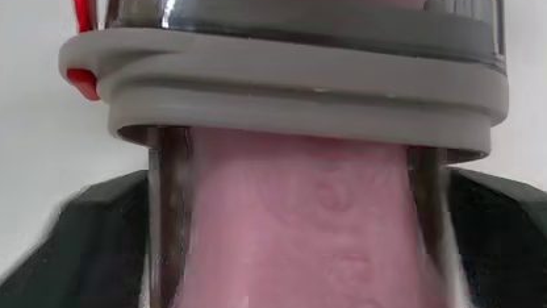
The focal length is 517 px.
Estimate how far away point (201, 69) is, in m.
0.07
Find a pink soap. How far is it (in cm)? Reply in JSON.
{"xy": [301, 293], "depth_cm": 7.7}
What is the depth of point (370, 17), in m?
0.07
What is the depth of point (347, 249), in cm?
7.8
